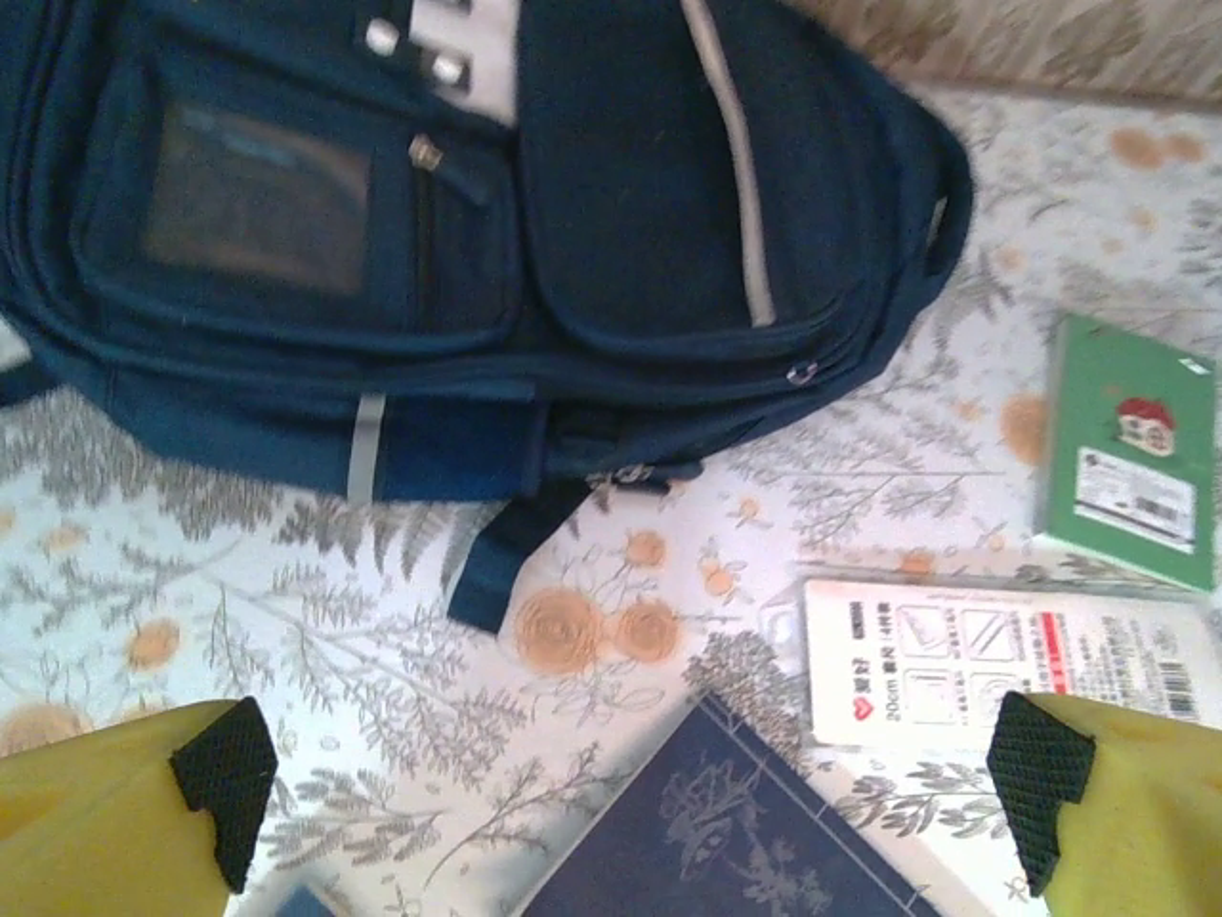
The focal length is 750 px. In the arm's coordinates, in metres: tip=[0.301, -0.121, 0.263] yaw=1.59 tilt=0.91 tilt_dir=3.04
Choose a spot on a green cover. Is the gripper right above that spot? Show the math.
Green cover: at (1131, 438)
Spot straight below the gripper: (542, 793)
Offset right in the image ≈ 0.314 m
Offset up in the image ≈ 0.175 m
Image right, in the arm's axes = (cos(yaw), sin(yaw)) = (cos(1.59), sin(1.59)) = (-0.019, 1.000)
Image up, in the arm's axes = (-sin(yaw), cos(yaw)) = (-1.000, -0.019)
Move = offset right · image right + offset up · image up = 0.314 · (-0.019, 1.000) + 0.175 · (-1.000, -0.019) = (-0.181, 0.311) m
Target = tip + move = (0.301, -0.121) + (-0.181, 0.311) = (0.120, 0.190) m
Distance to move = √((-0.181)² + 0.311²) = 0.360 m
Lined up (within 0.02 m)? 0.360 ≥ 0.02, so no
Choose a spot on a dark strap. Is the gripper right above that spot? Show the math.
Dark strap: at (527, 520)
Spot straight below the gripper: (542, 793)
Offset right in the image ≈ -0.012 m
Offset up in the image ≈ 0.114 m
Image right, in the arm's axes = (cos(yaw), sin(yaw)) = (cos(1.59), sin(1.59)) = (-0.019, 1.000)
Image up, in the arm's axes = (-sin(yaw), cos(yaw)) = (-1.000, -0.019)
Move = offset right · image right + offset up · image up = -0.012 · (-0.019, 1.000) + 0.114 · (-1.000, -0.019) = (-0.114, -0.014) m
Target = tip + move = (0.301, -0.121) + (-0.114, -0.014) = (0.187, -0.135) m
Distance to move = √((-0.114)² + (-0.014)²) = 0.115 m
Lined up (within 0.02 m)? 0.115 ≥ 0.02, so no
